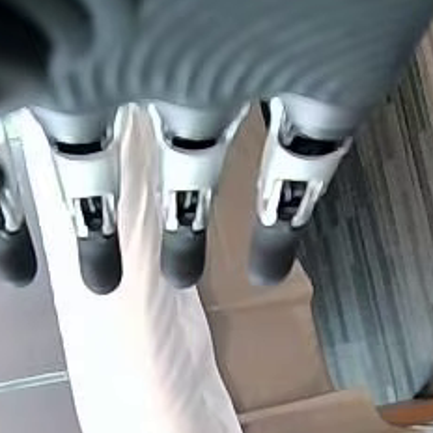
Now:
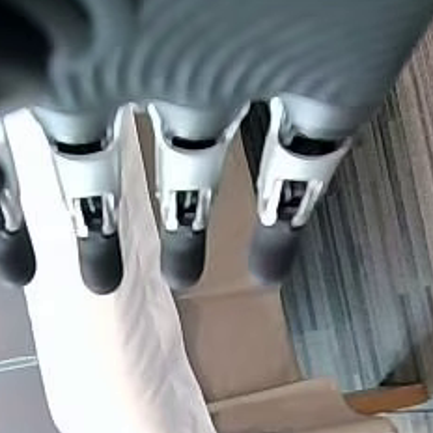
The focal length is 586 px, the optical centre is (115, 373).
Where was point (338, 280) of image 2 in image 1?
[370, 292]
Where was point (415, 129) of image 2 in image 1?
out of view
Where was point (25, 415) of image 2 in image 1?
[54, 429]
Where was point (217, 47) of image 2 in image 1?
on the gripper
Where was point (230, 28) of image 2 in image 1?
on the gripper
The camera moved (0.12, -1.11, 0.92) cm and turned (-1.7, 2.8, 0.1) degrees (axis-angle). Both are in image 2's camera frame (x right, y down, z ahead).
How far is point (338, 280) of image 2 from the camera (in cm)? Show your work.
Match in image 1: (370, 292)
Lens distortion: small
Corrected for the turn = (370, 292) rotated by (1.7, -2.8, -0.1) degrees = (338, 276)
Parallax in y = 276 − 280 = -4 px, too small to triangulate
Estimated depth ≈ 115.1 cm
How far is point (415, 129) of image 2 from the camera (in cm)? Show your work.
Match in image 1: out of view, so can't triangulate
Estimated depth ≈ 92.1 cm
